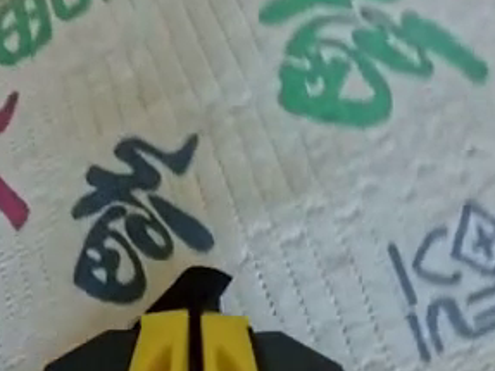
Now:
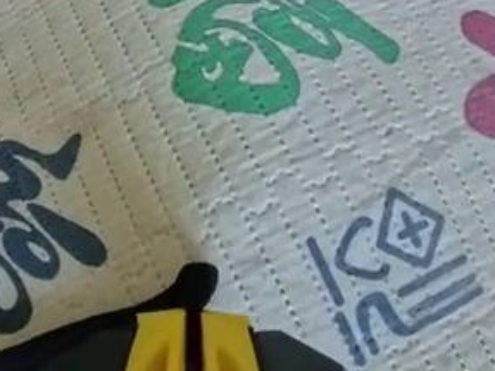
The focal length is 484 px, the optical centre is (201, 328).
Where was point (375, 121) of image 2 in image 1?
[459, 138]
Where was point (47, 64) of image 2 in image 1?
[168, 72]
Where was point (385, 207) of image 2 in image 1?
[462, 220]
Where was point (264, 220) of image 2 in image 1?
[351, 223]
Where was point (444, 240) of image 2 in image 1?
out of view
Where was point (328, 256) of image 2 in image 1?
[406, 260]
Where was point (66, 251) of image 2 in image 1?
[179, 237]
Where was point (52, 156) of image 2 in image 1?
[171, 153]
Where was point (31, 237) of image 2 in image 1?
[150, 223]
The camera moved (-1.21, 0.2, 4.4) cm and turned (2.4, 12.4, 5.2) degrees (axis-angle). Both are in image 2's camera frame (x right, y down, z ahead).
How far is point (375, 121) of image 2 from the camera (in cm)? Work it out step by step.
Match in image 1: (459, 138)
Lens distortion: too large to triangulate
Estimated depth ≈ 26.9 cm
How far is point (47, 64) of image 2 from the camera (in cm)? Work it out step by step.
Match in image 1: (168, 72)
Lens distortion: too large to triangulate
Estimated depth ≈ 28.4 cm
